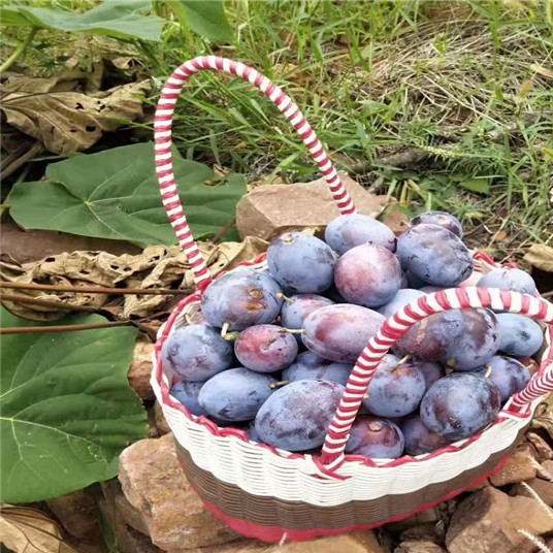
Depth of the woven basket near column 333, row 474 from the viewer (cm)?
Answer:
The woven basket near column 333, row 474 sits about 69.6 centimetres away.
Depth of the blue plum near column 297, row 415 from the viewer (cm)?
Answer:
The blue plum near column 297, row 415 sits about 69.4 centimetres away.
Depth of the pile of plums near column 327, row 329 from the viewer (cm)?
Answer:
The pile of plums near column 327, row 329 sits about 71.2 centimetres away.
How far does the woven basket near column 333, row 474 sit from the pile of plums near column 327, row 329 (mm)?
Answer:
Around 89 millimetres, point to point.
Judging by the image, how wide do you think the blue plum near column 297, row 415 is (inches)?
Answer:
I'd put it at 1.7 inches.
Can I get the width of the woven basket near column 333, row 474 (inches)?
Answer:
Somewhere near 11.9 inches.
